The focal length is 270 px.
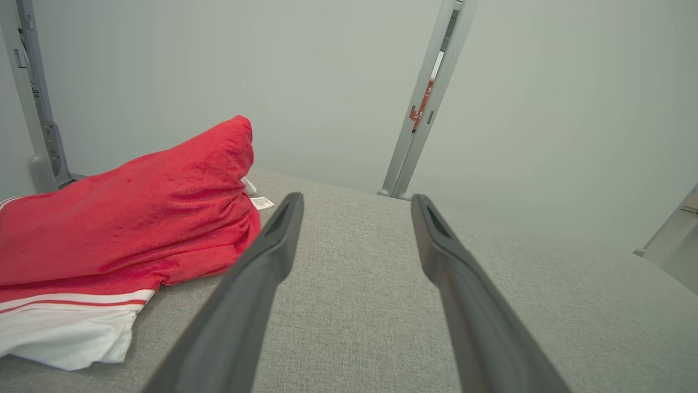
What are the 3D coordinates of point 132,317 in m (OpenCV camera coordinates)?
(-0.163, 0.097, 0.193)

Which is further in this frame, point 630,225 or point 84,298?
point 630,225

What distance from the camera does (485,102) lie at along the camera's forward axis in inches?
27.39

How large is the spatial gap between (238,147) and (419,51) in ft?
1.808

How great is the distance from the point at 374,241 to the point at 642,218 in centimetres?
109.3

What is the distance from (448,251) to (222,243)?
0.239 m

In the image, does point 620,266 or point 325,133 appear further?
point 325,133

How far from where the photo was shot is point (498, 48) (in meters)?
0.639

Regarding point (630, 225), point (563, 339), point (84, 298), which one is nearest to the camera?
point (84, 298)

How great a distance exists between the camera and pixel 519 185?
31.66 inches

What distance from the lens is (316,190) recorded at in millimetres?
454

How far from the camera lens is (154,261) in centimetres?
22.4

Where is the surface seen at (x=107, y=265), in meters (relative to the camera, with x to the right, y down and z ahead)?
(-0.196, 0.062, 0.207)

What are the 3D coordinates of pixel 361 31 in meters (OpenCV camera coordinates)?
(0.029, -0.372, 0.624)

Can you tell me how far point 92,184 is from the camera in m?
0.265

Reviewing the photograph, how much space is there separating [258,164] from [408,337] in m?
0.648

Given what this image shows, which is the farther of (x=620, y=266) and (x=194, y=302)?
(x=620, y=266)

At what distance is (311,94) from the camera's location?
2.252 ft

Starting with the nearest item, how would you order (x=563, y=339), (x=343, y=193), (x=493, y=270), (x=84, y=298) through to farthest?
(x=84, y=298), (x=563, y=339), (x=493, y=270), (x=343, y=193)

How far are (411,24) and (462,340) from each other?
2.320 feet

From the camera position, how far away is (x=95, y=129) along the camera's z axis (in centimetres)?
72.1

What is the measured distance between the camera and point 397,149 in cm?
75.5

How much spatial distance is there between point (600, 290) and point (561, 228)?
1.952 feet
